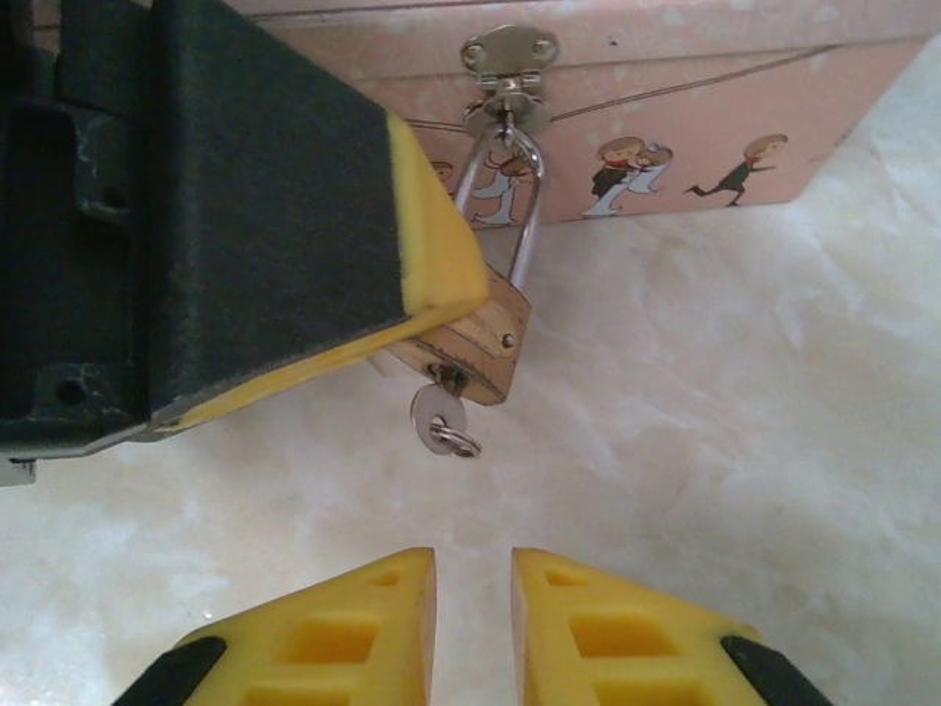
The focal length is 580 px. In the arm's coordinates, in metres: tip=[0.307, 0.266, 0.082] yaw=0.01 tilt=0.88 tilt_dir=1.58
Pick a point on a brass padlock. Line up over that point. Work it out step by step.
Brass padlock: at (478, 336)
Spot straight below the gripper: (481, 587)
Error right in the picture ≈ 0.000 m
Error up in the picture ≈ 0.048 m
Picture right, in the arm's axes = (cos(yaw), sin(yaw)) = (cos(0.01), sin(0.01)) = (1.000, 0.010)
Picture up, in the arm's axes = (-sin(yaw), cos(yaw)) = (-0.010, 1.000)
Move = error right × picture right + error up × picture up = 0.000 × (1.000, 0.010) + 0.048 × (-0.010, 1.000) = (0.000, 0.048) m
Goal = tip + move = (0.307, 0.266) + (0.000, 0.048) = (0.307, 0.314) m
Distance to move = √(0.000² + 0.048²) = 0.048 m
Lined up already (within 0.02 m)? 0.048 ≥ 0.02, so no
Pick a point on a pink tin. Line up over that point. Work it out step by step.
Pink tin: at (706, 90)
Spot straight below the gripper: (481, 587)
Error right in the picture ≈ 0.062 m
Error up in the picture ≈ 0.118 m
Picture right, in the arm's axes = (cos(yaw), sin(yaw)) = (cos(0.01), sin(0.01)) = (1.000, 0.010)
Picture up, in the arm's axes = (-sin(yaw), cos(yaw)) = (-0.010, 1.000)
Move = error right × picture right + error up × picture up = 0.062 × (1.000, 0.010) + 0.118 × (-0.010, 1.000) = (0.061, 0.119) m
Goal = tip + move = (0.307, 0.266) + (0.061, 0.119) = (0.368, 0.385) m
Distance to move = √(0.061² + 0.119²) = 0.134 m
Lined up already (within 0.02 m)? 0.134 ≥ 0.02, so no
